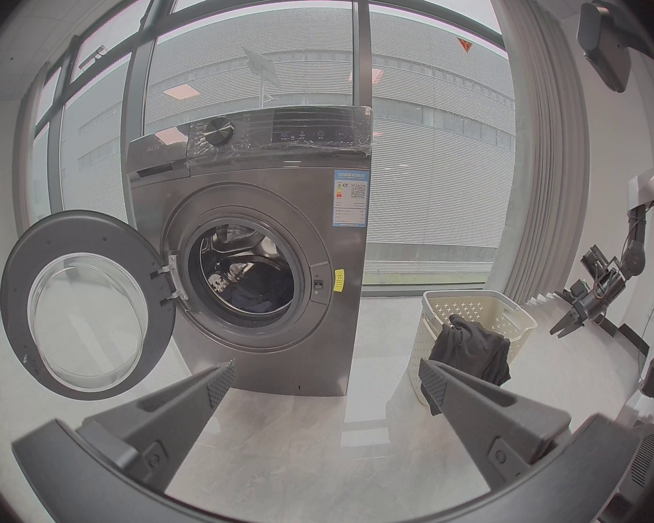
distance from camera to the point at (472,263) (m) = 1.30
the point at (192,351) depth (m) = 0.53
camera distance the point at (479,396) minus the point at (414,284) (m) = -1.28
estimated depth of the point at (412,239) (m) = 1.21
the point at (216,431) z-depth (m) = 0.44
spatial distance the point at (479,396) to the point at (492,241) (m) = 1.70
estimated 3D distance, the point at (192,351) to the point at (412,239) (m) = 1.28
